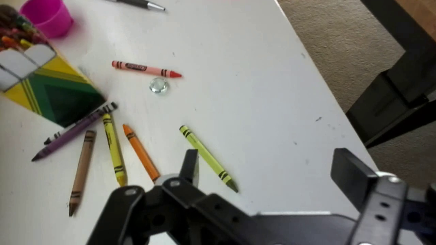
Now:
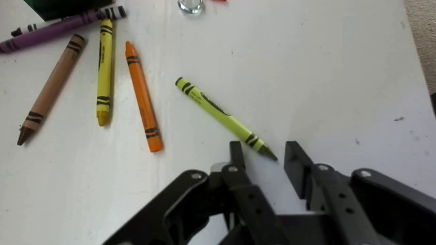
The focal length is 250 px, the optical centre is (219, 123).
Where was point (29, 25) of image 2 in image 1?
[55, 134]
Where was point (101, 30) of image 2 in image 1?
[104, 122]
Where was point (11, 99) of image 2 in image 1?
[55, 188]
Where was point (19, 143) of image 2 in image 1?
[70, 215]
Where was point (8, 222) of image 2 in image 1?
out of view
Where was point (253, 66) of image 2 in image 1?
[212, 114]
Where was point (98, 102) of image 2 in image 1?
[115, 171]
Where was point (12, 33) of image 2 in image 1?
[44, 143]
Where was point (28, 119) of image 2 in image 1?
[71, 197]
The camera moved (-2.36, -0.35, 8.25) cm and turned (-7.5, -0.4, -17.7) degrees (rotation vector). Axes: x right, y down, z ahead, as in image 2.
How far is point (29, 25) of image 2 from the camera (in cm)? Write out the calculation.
Same point in image 1: (55, 134)
Lens distortion: small
Without the rotation = (55, 134) rotated by (7.5, 0.4, 17.7) degrees = (64, 51)
Parallax in x = 64 − 29 = 35 px
Pixels from centre = 64 − 219 = -155 px
Depth = (focal length × move right − pixels from centre × move ahead) / parallax = (250 × (-2.36) − (-155) × 8.25) / 35 = (-590 − (-1278.75)) / 35 = 688.75 / 35 = 19.7 cm
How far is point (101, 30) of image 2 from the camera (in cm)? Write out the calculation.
Same point in image 1: (104, 122)
Lens distortion: small
Without the rotation = (104, 122) rotated by (7.5, 0.4, 17.7) degrees = (115, 54)
Parallax in y = 54 − 30 = 24 px
Pixels from centre = 54 − 123 = -69 px
Depth = (focal length × move down − pixels from centre × move ahead) / parallax = (250 × (-0.35) − (-69) × 8.25) / 24 = (-87.5 − (-569.25)) / 24 = 481.75 / 24 = 20.1 cm
